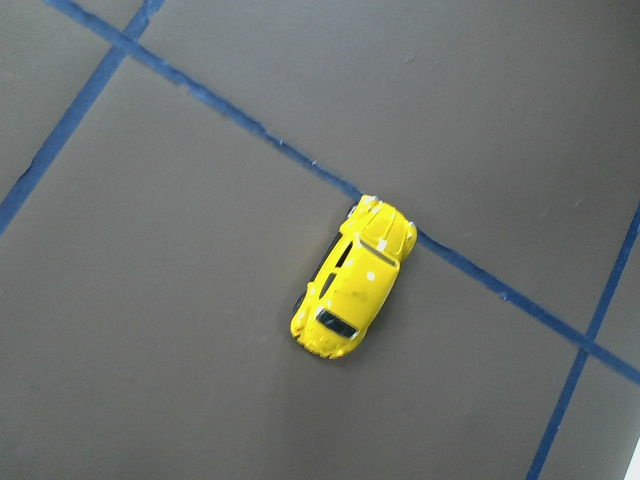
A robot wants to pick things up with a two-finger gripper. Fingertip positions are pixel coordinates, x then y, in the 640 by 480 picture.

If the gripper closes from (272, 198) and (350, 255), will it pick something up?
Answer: No

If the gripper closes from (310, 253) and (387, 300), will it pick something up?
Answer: Yes

